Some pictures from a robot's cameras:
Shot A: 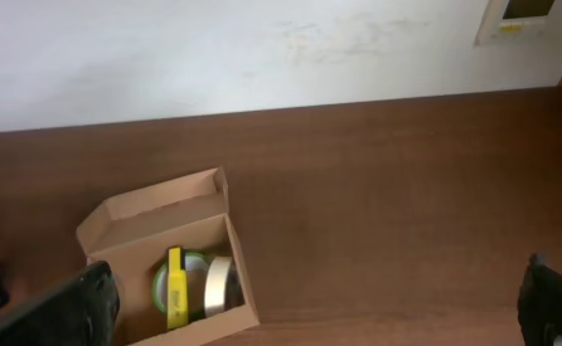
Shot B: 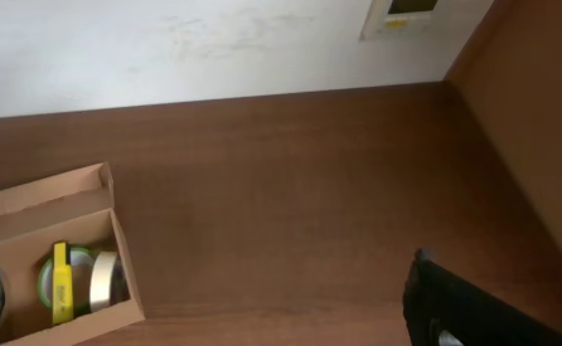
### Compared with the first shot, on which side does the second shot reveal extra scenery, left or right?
Right

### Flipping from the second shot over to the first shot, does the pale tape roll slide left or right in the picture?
Right

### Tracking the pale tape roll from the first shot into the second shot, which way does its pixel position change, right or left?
Left

